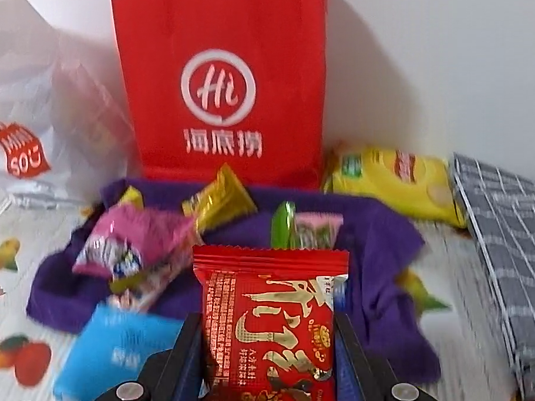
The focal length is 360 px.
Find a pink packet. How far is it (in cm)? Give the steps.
Pixel: (128, 241)
Endpoints: (127, 277), (141, 208)
Apparent span = sqrt((141 - 127)^2 + (277 - 208)^2) = 70 px
Real span ≈ 6.3 cm
Depth = focal length * real span / apparent span = 360 * 6.3 / 70 = 32.4 cm
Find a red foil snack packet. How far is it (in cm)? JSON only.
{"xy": [268, 400], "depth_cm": 9.6}
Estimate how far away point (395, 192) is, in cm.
41.5
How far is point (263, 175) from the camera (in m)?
0.415
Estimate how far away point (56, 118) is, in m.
0.364
